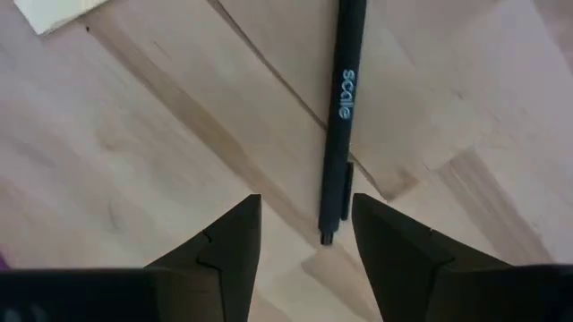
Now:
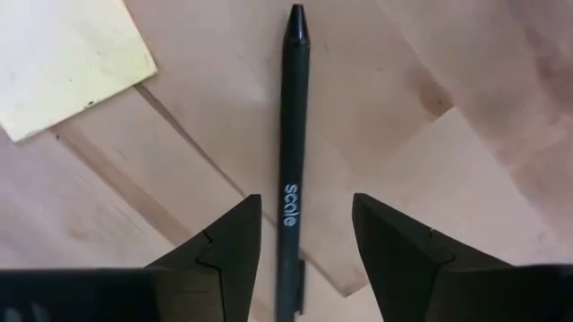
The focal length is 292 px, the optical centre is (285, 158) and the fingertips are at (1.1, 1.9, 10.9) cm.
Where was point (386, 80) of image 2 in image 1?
out of view
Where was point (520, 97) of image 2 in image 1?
out of view
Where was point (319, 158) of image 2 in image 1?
[376, 46]
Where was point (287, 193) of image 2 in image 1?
[344, 79]
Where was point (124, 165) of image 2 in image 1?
[164, 61]
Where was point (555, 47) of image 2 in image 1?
out of view
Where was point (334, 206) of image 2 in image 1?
[387, 104]
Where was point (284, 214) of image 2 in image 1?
[339, 103]
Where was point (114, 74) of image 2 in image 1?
out of view
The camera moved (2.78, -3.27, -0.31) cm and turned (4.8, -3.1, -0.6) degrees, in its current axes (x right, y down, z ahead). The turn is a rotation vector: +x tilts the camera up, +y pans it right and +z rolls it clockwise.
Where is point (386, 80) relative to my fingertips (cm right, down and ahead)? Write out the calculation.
Match in image 1: out of view, so can't triangulate
Depth by eye ≈ 10.4 cm
Right of the camera = (x - centre x) · depth / focal length = (386 - 285) · 10.4 / 292 = 3.6 cm
Down from the camera = (y - centre y) · depth / focal length = (80 - 158) · 10.4 / 292 = -2.8 cm
From the fingertips = (right, down, depth) - fingertips = (3.6, -2.8, 10.4) - (1.1, 1.9, 10.9) = (2.5, -4.7, -0.5) cm
Between the fingers? no
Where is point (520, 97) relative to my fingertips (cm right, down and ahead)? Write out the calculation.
Match in image 1: out of view, so can't triangulate
Depth by eye ≈ 10.0 cm
Right of the camera ≈ 8.2 cm
Down from the camera ≈ -2.1 cm
From the fingertips = (right, down, depth) - fingertips = (8.2, -2.1, 10.0) - (1.1, 1.9, 10.9) = (7.1, -4.0, -0.9) cm
Between the fingers? no
